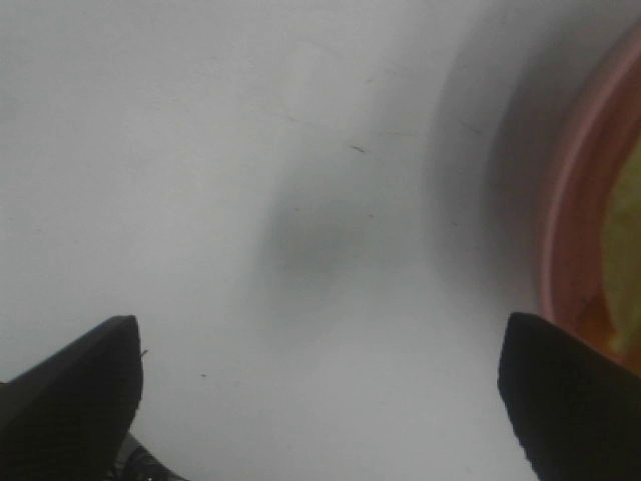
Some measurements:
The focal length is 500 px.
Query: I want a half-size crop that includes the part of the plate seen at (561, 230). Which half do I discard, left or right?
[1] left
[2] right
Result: 1
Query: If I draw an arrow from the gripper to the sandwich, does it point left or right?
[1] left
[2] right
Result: 2
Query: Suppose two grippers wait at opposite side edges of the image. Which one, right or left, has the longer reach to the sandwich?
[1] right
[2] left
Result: 2
